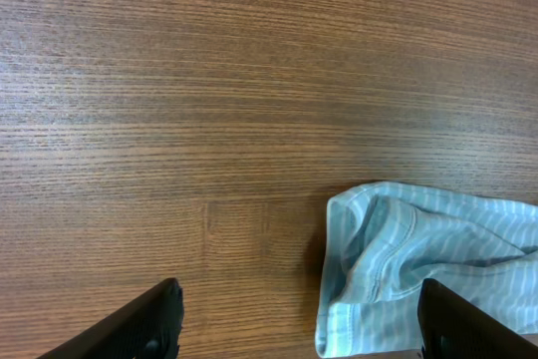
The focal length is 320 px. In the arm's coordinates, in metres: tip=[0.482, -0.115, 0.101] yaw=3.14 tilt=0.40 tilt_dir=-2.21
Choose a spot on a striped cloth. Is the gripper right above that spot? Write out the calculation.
Striped cloth: at (507, 250)
Spot straight below the gripper: (259, 210)
Offset right in the image ≈ 0.189 m
Offset up in the image ≈ -0.041 m
Image right, in the arm's axes = (cos(yaw), sin(yaw)) = (cos(3.14), sin(3.14)) = (-1.000, 0.002)
Image up, in the arm's axes = (-sin(yaw), cos(yaw)) = (-0.002, -1.000)
Move = offset right · image right + offset up · image up = 0.189 · (-1.000, 0.002) + (-0.041) · (-0.002, -1.000) = (-0.189, 0.041) m
Goal = tip + move = (0.482, -0.115) + (-0.189, 0.041) = (0.293, -0.074) m
Length of the move = √((-0.189)² + 0.041²) = 0.193 m
Lined up (within 0.02 m)? 0.193 ≥ 0.02, so no
